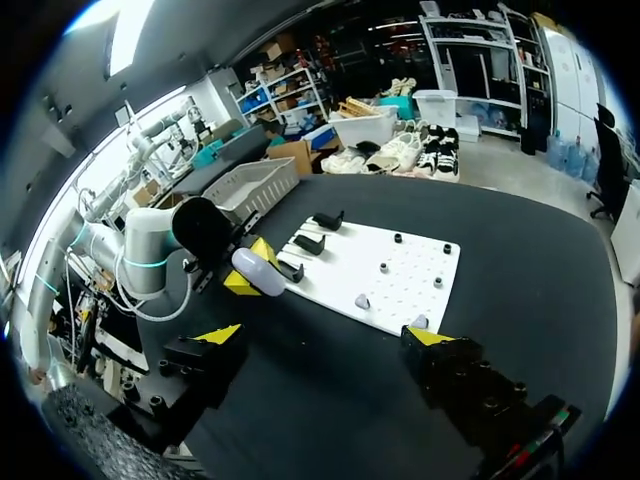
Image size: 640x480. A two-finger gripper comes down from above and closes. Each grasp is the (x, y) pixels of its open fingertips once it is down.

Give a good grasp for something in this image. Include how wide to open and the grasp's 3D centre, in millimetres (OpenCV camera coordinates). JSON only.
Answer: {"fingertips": [[350, 313], [377, 306]], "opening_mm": 35, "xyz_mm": [50, 74, 254]}

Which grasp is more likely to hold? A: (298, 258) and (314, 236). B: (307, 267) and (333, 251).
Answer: A

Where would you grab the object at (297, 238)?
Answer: [[293, 247], [333, 252]]

